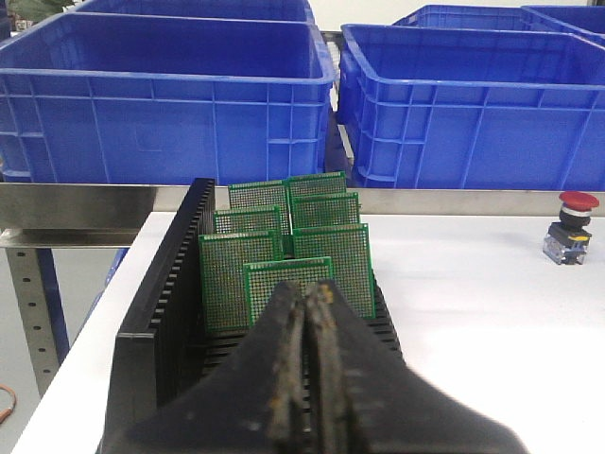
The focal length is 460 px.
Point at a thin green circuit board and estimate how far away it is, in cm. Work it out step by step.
Position in the image: (225, 253)
Edges: (240, 232), (245, 327)
Size in the image = √((245 - 240)² + (327 - 232)²) = 95 px
Real size ≈ 7.5 cm
Distance = focal length × real size / size in the image = 460 × 7.5 / 95 = 36.3 cm
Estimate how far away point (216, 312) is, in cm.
36.7
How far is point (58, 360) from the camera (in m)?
0.86
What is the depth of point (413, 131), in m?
0.59
